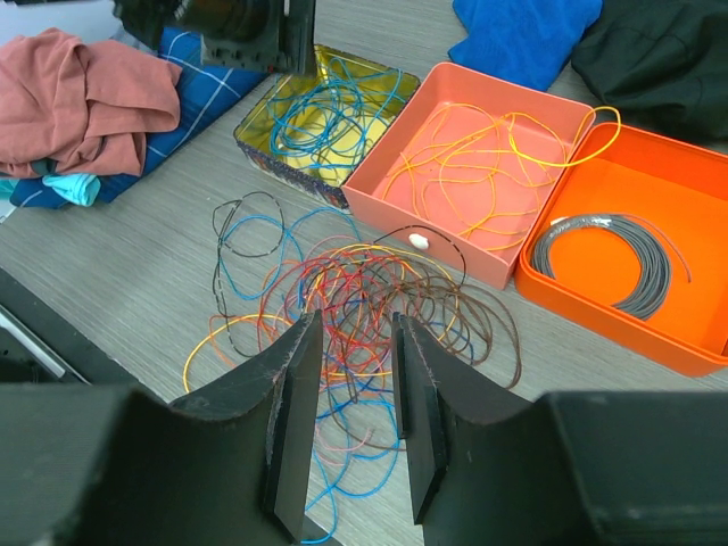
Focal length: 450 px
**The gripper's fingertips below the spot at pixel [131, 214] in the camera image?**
yes

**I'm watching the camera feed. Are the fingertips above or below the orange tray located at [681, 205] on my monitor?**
below

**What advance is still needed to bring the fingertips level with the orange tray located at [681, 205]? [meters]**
0.252

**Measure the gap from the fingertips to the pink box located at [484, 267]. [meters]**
0.291

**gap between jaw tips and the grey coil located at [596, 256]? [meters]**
0.367

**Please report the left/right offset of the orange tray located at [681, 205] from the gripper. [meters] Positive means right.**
0.316

